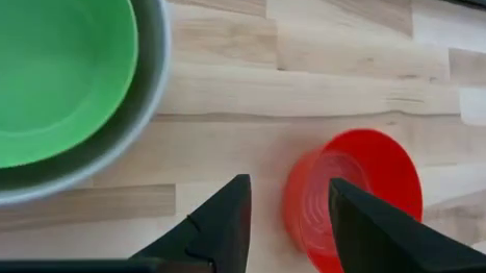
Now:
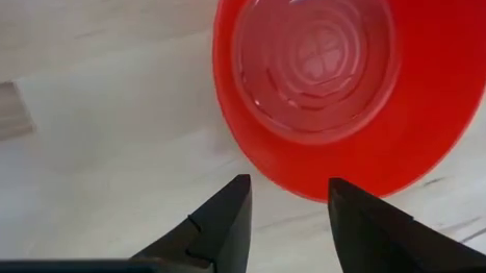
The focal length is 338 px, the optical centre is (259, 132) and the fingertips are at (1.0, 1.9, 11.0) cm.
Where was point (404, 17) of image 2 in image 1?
[375, 189]
